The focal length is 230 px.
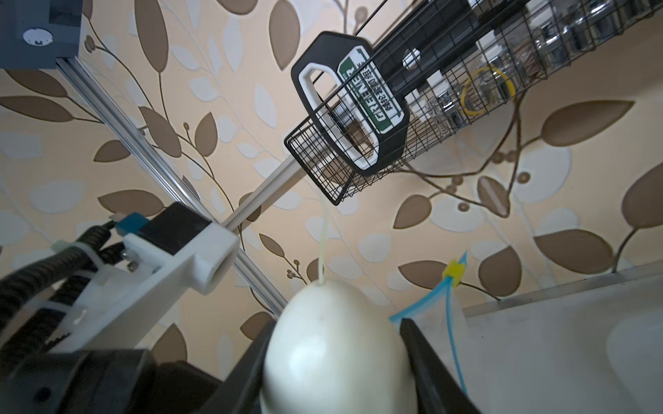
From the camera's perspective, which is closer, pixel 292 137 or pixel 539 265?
pixel 292 137

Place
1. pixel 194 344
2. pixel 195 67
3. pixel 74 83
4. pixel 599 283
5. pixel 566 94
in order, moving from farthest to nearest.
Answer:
pixel 74 83 > pixel 194 344 > pixel 195 67 > pixel 599 283 > pixel 566 94

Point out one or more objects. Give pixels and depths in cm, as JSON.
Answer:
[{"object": "white vegetable", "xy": [337, 358], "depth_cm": 6.8}]

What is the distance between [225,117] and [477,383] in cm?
62.2

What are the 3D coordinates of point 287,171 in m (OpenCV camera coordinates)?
(-0.101, -0.053, 0.450)

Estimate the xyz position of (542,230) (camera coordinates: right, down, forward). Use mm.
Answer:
(315, 42, 362)

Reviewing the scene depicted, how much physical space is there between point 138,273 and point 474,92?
25.0 centimetres

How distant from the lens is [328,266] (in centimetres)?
56.0

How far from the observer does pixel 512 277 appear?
1.347 feet

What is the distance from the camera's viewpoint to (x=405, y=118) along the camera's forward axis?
217mm

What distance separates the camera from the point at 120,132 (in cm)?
57.8

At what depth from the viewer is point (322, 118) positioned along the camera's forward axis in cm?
23.7

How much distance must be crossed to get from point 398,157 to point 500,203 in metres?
0.236

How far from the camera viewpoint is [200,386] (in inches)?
3.88

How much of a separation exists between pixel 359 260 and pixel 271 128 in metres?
0.319

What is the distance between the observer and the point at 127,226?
133mm

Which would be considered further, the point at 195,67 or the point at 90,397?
the point at 195,67

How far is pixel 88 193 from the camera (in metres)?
0.498
